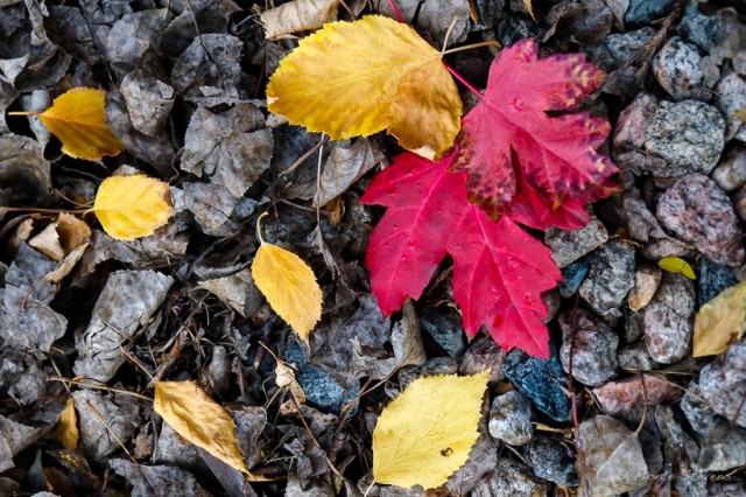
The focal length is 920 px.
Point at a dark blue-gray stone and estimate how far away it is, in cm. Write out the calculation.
Pixel: (540, 382)
Opposite edges: (511, 350), (569, 419)
Apparent size = √((569 - 511)² + (419 - 350)²) = 90 px
Physical size ≈ 3.6 cm
Depth = focal length × physical size / apparent size = 920 × 3.6 / 90 = 36.8 cm
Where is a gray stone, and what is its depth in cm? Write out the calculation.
Pixel: (670, 319)
Opposite edges: (663, 363), (677, 273)
Apparent size = √((677 - 663)² + (363 - 273)²) = 91 px
Physical size ≈ 3.5 cm
Depth = focal length × physical size / apparent size = 920 × 3.5 / 91 = 35.4 cm
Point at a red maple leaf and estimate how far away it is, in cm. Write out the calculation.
Pixel: (472, 247)
Opposite edges: (372, 182), (547, 331)
Apparent size = √((547 - 372)² + (331 - 182)²) = 230 px
Physical size ≈ 8.7 cm
Depth = focal length × physical size / apparent size = 920 × 8.7 / 230 = 34.8 cm
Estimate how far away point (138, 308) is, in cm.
39.5
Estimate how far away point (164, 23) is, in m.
0.39
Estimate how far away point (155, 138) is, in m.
0.39
